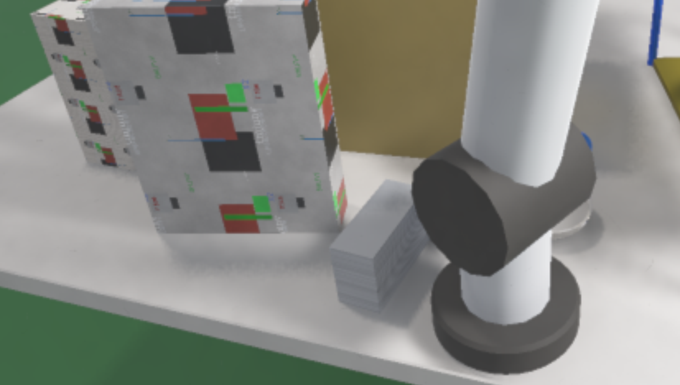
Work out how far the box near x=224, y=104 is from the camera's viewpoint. 75.8 centimetres
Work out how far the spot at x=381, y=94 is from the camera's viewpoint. 89.4 centimetres
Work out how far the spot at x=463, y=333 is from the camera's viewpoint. 64.8 centimetres
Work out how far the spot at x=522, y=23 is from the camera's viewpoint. 45.0 centimetres
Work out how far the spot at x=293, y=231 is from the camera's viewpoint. 84.7 centimetres
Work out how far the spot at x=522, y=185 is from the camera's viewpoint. 54.7 centimetres
